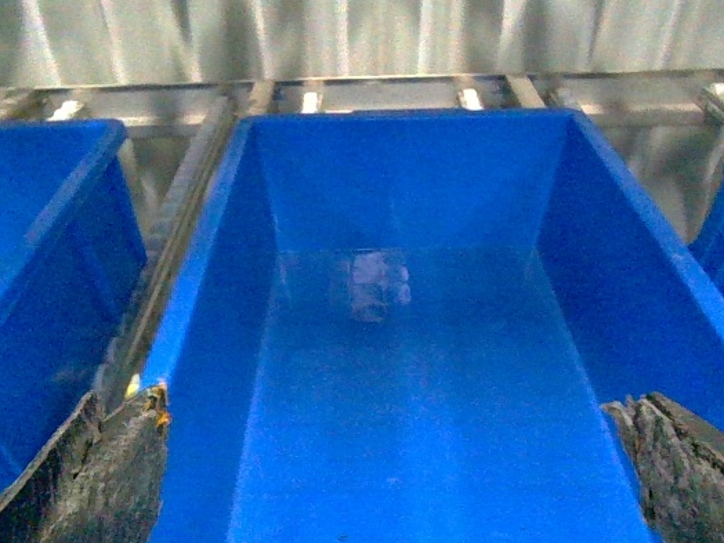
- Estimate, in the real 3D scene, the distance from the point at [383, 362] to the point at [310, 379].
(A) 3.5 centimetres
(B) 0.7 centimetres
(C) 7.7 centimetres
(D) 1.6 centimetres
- (C)
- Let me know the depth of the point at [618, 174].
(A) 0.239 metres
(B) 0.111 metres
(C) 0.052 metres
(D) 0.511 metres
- (D)
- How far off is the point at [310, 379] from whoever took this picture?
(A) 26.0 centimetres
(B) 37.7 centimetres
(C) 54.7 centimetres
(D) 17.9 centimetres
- (C)
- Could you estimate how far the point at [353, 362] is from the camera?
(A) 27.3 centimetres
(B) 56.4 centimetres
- (B)
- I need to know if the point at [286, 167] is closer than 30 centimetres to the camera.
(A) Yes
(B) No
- (B)
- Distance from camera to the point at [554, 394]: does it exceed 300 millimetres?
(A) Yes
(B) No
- (A)
